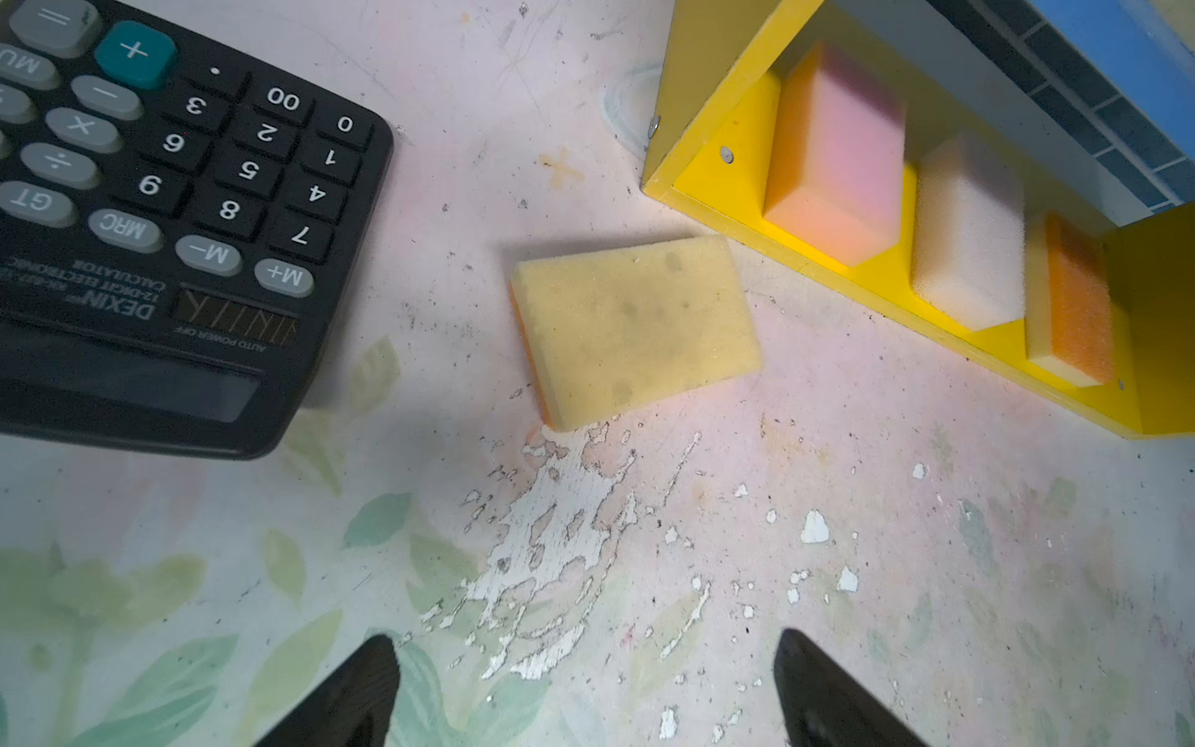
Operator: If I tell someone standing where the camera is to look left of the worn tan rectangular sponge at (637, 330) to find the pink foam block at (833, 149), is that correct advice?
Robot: no
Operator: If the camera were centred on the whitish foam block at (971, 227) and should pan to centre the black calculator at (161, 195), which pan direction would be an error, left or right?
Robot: right
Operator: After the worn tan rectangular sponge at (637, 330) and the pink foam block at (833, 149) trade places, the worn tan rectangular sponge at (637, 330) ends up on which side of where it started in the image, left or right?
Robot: right
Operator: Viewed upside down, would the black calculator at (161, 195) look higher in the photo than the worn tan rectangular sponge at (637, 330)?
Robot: no
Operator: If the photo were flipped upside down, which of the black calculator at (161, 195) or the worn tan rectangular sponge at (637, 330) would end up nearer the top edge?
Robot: the worn tan rectangular sponge
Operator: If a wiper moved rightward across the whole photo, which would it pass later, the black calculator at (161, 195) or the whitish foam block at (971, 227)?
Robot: the whitish foam block
